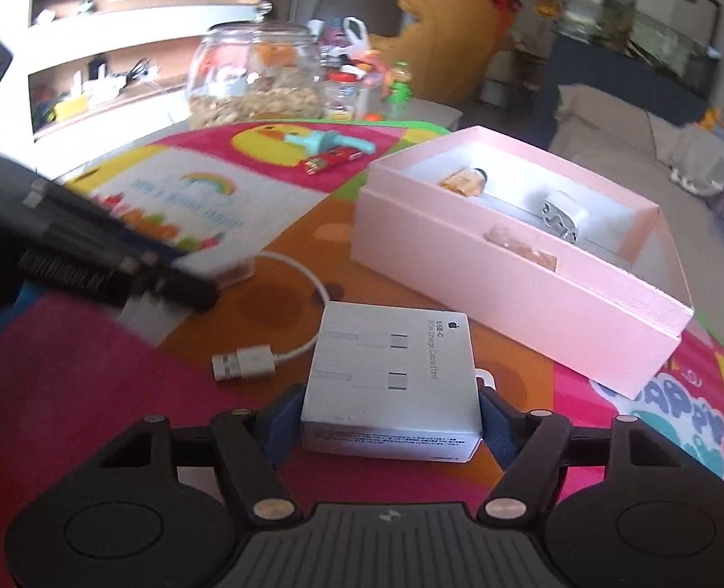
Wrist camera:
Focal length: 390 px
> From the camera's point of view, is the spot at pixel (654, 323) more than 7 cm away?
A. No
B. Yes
B.
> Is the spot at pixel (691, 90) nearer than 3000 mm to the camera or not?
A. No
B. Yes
B.
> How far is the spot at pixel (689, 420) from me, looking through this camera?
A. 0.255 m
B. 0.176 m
B.
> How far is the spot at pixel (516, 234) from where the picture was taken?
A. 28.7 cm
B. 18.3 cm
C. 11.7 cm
B.
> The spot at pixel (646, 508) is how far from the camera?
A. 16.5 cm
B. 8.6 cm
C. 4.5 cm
C.
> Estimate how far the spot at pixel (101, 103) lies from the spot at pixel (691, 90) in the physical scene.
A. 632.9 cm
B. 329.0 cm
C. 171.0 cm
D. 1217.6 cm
B.
